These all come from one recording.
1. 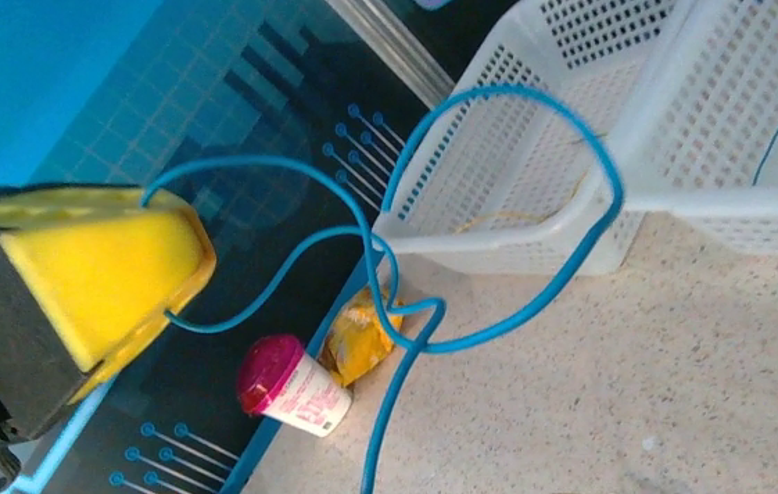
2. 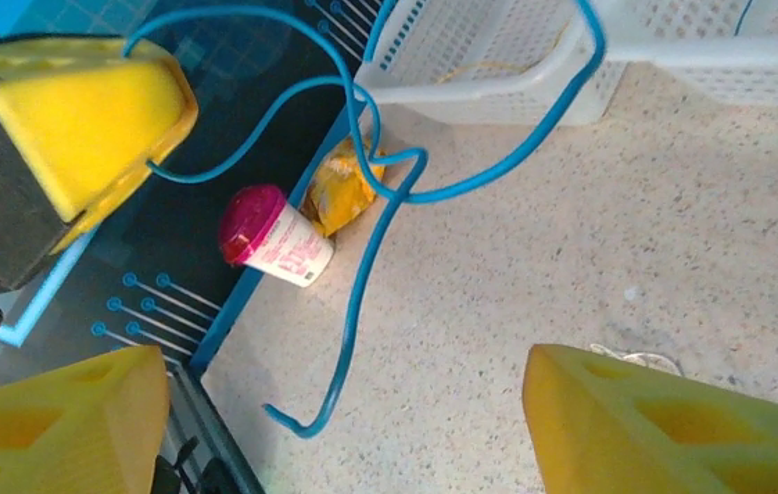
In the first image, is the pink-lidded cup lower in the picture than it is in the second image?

yes

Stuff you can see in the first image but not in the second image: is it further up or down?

up

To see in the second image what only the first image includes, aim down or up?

up

